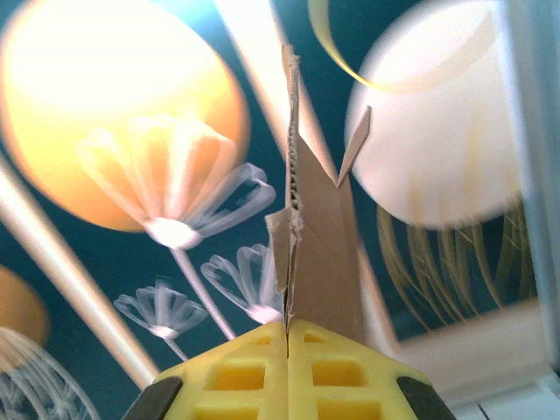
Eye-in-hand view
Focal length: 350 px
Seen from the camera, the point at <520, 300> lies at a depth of 48 centimetres.
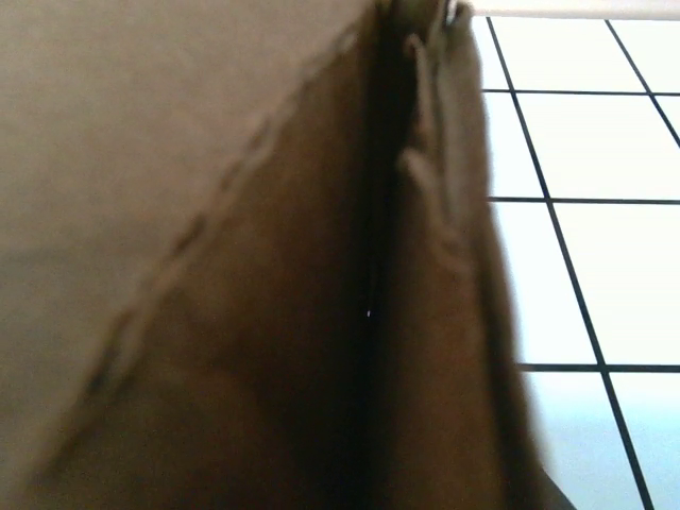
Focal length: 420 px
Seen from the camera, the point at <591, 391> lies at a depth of 19 centimetres.
